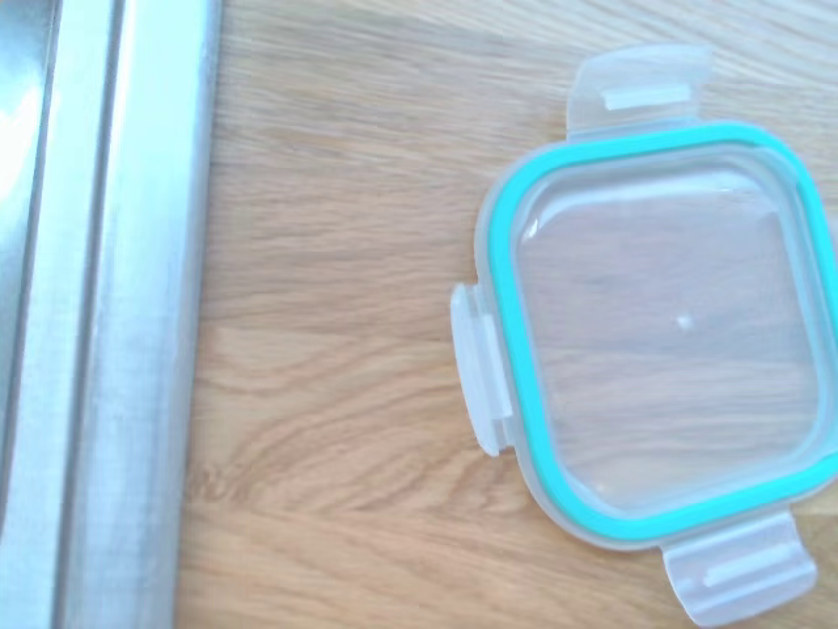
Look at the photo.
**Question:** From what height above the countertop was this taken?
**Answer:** It's 23.1cm up.

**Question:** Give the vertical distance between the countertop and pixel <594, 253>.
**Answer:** Its height is 0.0cm.

